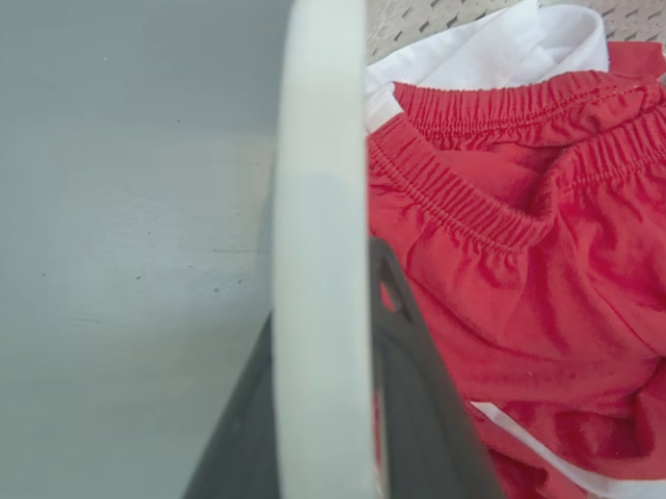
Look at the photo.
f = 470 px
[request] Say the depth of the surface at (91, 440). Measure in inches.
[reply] Estimated at 8.0 in.
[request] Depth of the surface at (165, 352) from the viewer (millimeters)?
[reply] Roughly 209 mm.
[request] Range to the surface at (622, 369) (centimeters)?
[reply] Close to 18.8 cm.
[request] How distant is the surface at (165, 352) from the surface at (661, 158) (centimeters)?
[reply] 21.3 cm or so.
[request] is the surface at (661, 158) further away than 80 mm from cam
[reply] yes
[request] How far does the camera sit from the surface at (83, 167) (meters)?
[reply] It's roughly 0.201 m from the lens.
